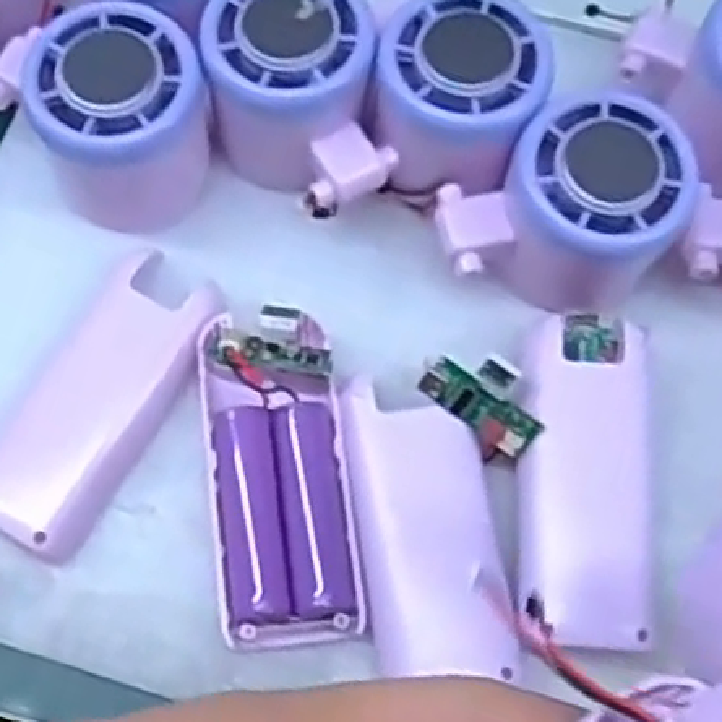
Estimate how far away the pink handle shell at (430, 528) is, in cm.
33.5
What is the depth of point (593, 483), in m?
0.33
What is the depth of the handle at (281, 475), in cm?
33.9
